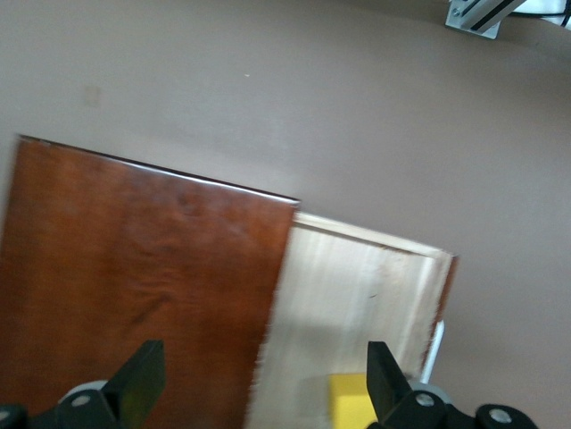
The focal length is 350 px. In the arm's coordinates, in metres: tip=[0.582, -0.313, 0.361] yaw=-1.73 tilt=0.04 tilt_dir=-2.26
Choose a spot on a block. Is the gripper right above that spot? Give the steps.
Block: at (352, 402)
Spot straight below the gripper: (271, 266)
Gap right in the picture: about 0.089 m
Gap up in the picture: about -0.176 m
Picture right, in the arm's axes = (cos(yaw), sin(yaw)) = (cos(-1.73), sin(-1.73)) = (-0.159, -0.987)
Picture up, in the arm's axes = (-sin(yaw), cos(yaw)) = (0.987, -0.159)
Move = gap right * picture right + gap up * picture up = 0.089 * (-0.159, -0.987) + (-0.176) * (0.987, -0.159) = (-0.188, -0.060) m
Goal = tip + move = (0.582, -0.313) + (-0.188, -0.060) = (0.394, -0.373) m
Length of the move = sqrt((-0.188)^2 + (-0.060)^2) = 0.197 m
Lined up (within 0.02 m)? 0.197 >= 0.02, so no
